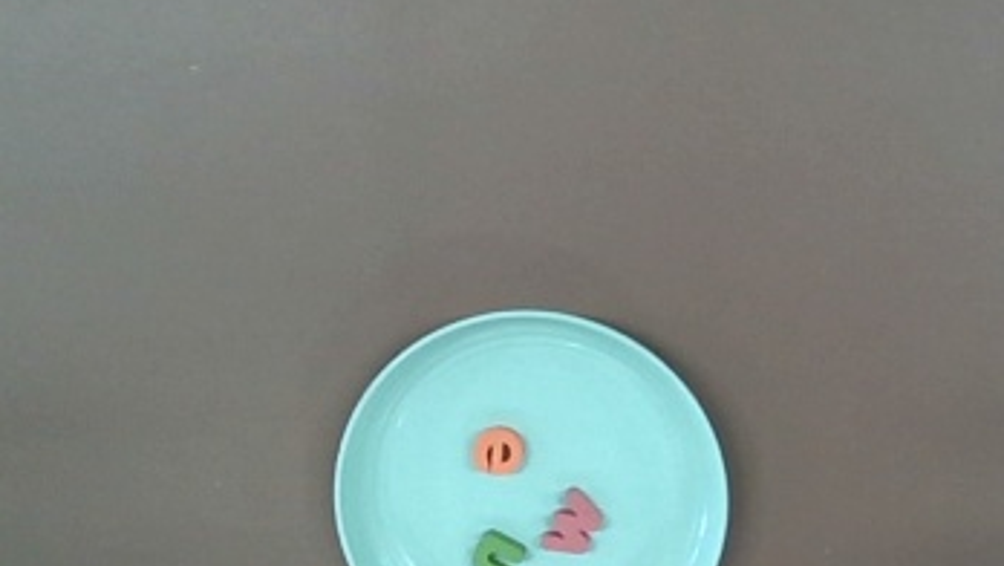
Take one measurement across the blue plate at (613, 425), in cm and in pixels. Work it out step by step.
True span ≈ 19.8 cm
Edge pixels: (333, 499), (725, 499)
Span in pixels = 725 − 333 = 392 px
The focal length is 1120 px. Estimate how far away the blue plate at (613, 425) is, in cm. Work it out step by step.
Distance = focal length × true span ÷ span in pixels = 1120 × 19.8 ÷ 392 = 56.6 cm
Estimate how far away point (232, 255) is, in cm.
56.1
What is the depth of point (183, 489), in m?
0.589
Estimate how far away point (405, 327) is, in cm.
56.8
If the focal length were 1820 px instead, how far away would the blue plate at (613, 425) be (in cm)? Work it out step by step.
Distance = focal length × true span ÷ span in pixels = 1820 × 19.8 ÷ 392 = 91.9 cm
